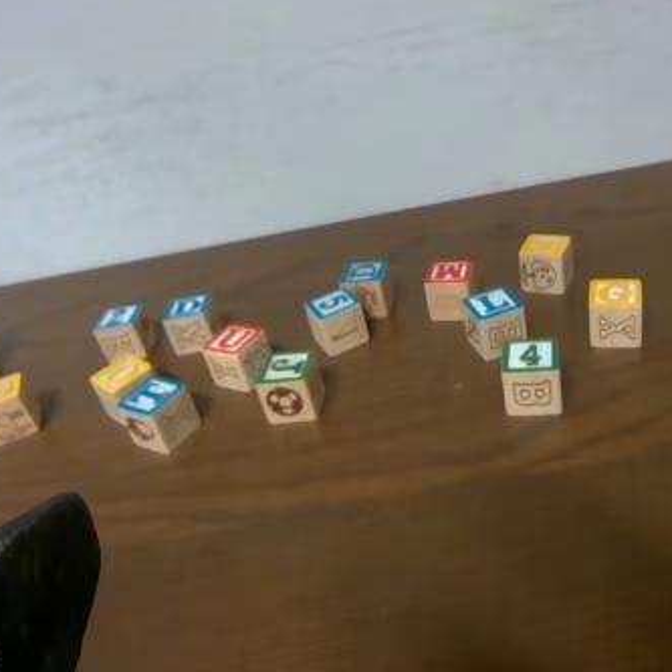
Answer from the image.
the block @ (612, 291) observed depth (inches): 15
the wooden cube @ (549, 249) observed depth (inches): 18
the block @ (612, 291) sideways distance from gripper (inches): 5 to the right
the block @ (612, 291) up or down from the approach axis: down
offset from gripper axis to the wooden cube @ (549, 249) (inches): 4 to the right / 3 down
